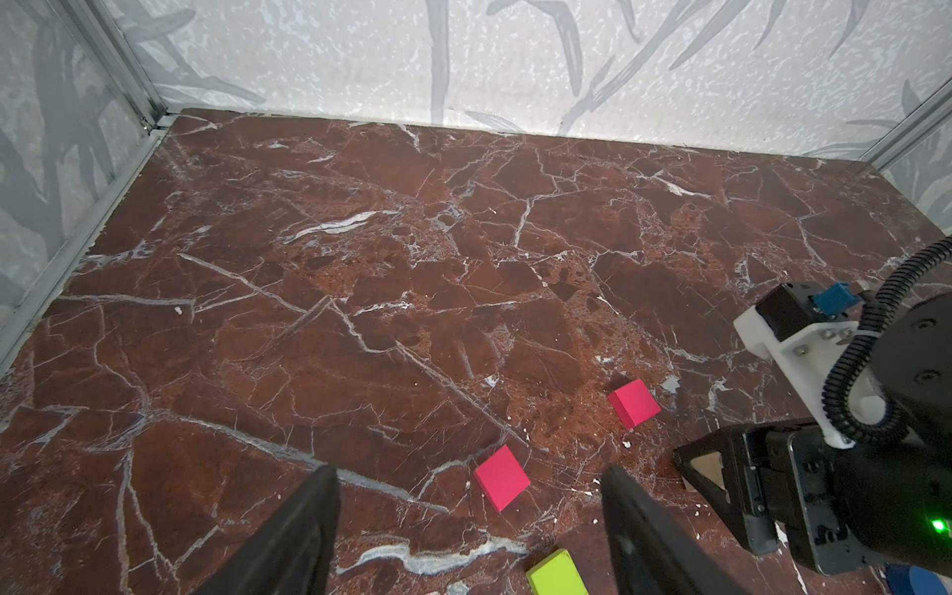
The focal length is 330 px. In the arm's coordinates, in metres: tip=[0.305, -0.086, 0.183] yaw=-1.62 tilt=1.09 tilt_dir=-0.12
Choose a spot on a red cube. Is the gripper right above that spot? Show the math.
Red cube: at (636, 405)
Going straight down, the gripper lands at: (436, 528)
Offset right in the picture ~ 0.165 m
Offset up in the picture ~ 0.080 m
Picture right, in the arm's axes = (cos(yaw), sin(yaw)) = (cos(-1.62), sin(-1.62)) = (-0.049, -0.999)
Picture up, in the arm's axes = (-sin(yaw), cos(yaw)) = (0.999, -0.049)
Move = offset right * picture right + offset up * picture up = 0.165 * (-0.049, -0.999) + 0.080 * (0.999, -0.049) = (0.072, -0.169) m
Goal = tip + move = (0.305, -0.086) + (0.072, -0.169) = (0.377, -0.255) m
Distance to move = sqrt(0.072**2 + (-0.169)**2) = 0.184 m
Lined up (within 0.02 m)? 0.184 >= 0.02, so no
